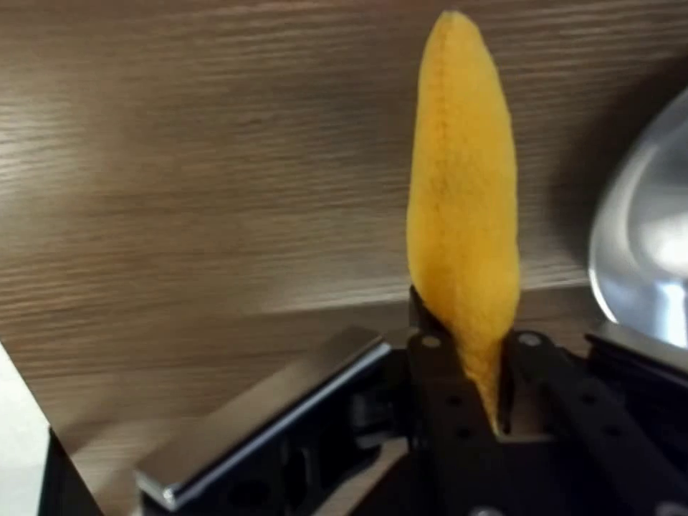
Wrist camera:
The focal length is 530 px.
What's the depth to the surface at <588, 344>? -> approximately 9.9 in
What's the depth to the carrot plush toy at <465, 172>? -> approximately 5.3 in
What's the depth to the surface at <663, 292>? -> approximately 8.5 in
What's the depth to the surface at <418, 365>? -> approximately 4.7 in
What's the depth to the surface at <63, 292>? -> approximately 9.7 in
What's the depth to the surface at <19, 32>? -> approximately 7.2 in
